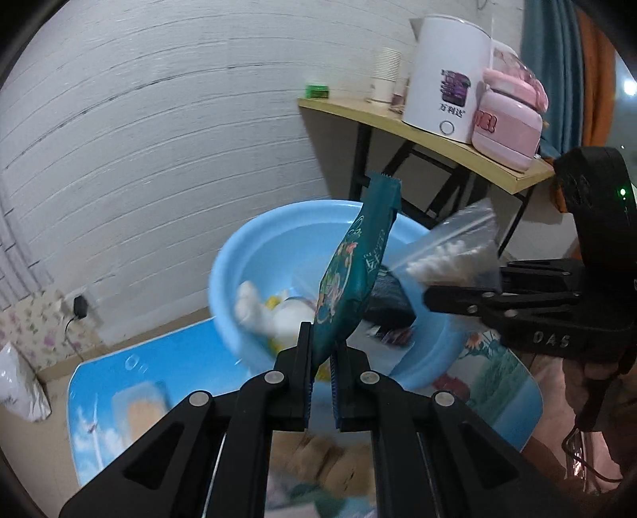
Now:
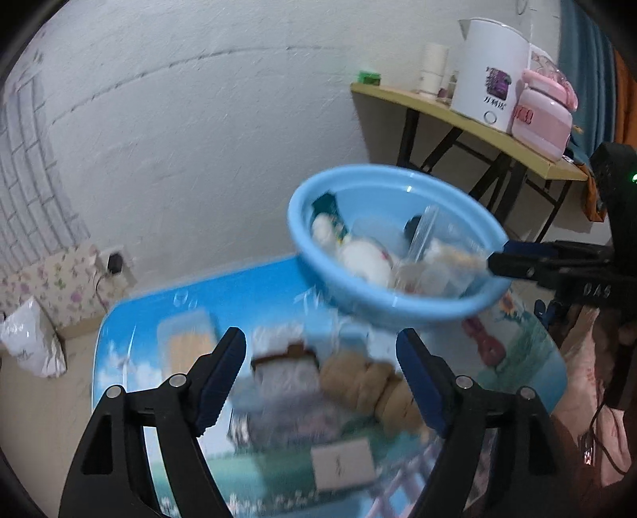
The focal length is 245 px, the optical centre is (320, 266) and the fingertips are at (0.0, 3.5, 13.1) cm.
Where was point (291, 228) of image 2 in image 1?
[211, 306]
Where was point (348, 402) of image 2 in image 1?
[291, 473]
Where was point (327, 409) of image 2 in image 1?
[274, 477]
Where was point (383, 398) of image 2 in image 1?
[323, 471]
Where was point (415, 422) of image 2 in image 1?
[361, 491]
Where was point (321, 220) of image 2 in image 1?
[244, 292]
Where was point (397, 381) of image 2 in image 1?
[337, 455]
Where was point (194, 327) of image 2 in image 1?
[145, 398]
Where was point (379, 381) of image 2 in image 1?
[317, 458]
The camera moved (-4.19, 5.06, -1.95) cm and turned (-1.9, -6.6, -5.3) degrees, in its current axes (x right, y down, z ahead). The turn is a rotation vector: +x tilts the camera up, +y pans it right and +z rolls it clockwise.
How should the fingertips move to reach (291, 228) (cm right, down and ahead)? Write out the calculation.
Same point in image 1: (211, 306)
Lens distortion: small
Corrected for the turn = (211, 306) rotated by (1.9, 6.6, 5.3) degrees = (241, 288)
Disparity in y = 288 - 228 = 60 px
Pixels from centre = 288 - 266 = 22 px
Depth = (focal length · move down - pixels from centre · move ahead) / disparity = (245 · 5.06 - 22 · (-1.95)) / 60 = (1239.7 - (-42.9)) / 60 = 1282.6 / 60 = 21.4 cm
Right of the camera = (x - centre x) · depth / focal length = (291 - 320) · 21.4 / 245 = -2.5 cm
Down from the camera = (y - centre y) · depth / focal length = (228 - 266) · 21.4 / 245 = -3.3 cm
Offset = (right, down, depth) - fingertips = (-2.5, -3.3, 21.4) - (0.0, 3.5, 13.1) = (-2.5, -6.8, 8.3) cm
Would the fingertips close on that exact spot? no
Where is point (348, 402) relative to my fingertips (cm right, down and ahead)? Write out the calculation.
Same point in image 1: (291, 473)
Lens distortion: too large to triangulate
Estimated depth ≈ 16.8 cm
Right of the camera ≈ 2.2 cm
Down from the camera ≈ 10.5 cm
Offset = (right, down, depth) - fingertips = (2.2, 10.5, 16.8) - (0.0, 3.5, 13.1) = (2.2, 7.0, 3.7) cm
Would the fingertips close on that exact spot? no
